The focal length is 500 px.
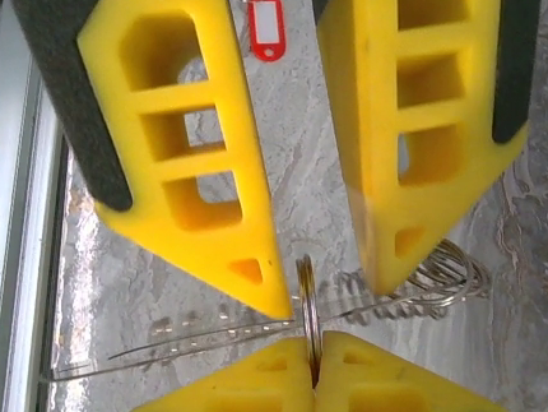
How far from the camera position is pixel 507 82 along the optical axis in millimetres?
71

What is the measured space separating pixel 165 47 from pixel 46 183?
238 millimetres

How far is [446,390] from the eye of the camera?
70 millimetres

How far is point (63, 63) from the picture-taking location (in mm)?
66

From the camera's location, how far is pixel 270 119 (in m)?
0.30

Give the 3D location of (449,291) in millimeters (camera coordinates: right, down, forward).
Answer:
(101, 49, 283)

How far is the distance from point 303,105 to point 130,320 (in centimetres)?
15.7

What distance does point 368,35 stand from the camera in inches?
2.60

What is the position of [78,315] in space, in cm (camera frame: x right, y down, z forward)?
(-10.2, 5.7, 27.3)

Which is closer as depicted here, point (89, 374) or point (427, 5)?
point (427, 5)

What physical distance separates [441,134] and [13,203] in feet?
0.88

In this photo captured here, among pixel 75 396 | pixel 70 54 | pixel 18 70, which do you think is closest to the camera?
pixel 70 54

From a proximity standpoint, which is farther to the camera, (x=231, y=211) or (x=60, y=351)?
(x=60, y=351)

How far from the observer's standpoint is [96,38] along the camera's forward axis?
0.07 m

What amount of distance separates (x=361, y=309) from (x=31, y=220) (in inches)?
7.44

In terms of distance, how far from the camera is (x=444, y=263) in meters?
0.28

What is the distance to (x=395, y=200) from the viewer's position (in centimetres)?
7.9
